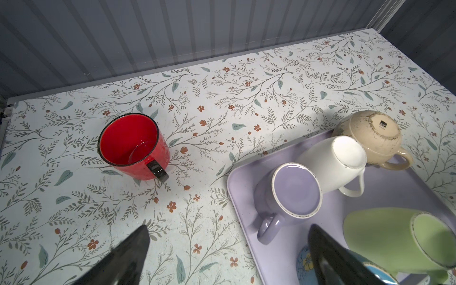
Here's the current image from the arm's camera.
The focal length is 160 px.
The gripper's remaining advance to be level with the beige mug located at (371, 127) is 19.8cm.
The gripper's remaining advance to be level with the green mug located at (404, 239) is 6.7cm.
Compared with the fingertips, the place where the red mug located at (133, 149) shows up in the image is higher.
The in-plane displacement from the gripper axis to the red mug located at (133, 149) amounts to 18.4cm to the left and 6.5cm down.
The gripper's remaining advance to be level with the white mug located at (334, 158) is 13.7cm.
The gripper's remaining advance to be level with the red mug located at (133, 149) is 21.9cm.
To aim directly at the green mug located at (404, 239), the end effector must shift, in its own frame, down.
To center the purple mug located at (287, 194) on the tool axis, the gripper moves 8.5cm to the right and 7.3cm down.
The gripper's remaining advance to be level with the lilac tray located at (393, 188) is 18.8cm.
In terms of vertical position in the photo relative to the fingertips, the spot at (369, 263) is further down.
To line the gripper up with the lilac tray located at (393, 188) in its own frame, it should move 34.3cm to the right and 13.8cm down.
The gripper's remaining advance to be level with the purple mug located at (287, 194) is 10.8cm.
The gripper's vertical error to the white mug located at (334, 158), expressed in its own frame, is 3.8cm down.
